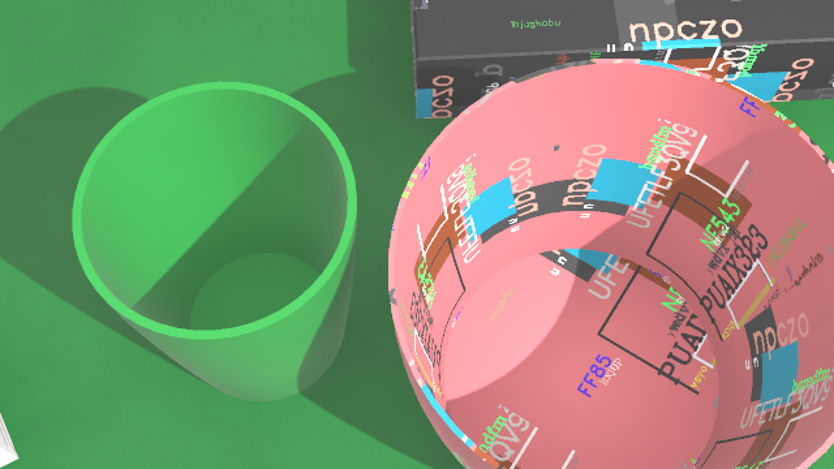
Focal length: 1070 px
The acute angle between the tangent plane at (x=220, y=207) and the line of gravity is 6 deg.
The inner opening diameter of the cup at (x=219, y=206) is 6.5 centimeters.
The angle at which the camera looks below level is 67 deg.
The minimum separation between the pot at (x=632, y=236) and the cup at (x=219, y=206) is 1.0 centimeters.
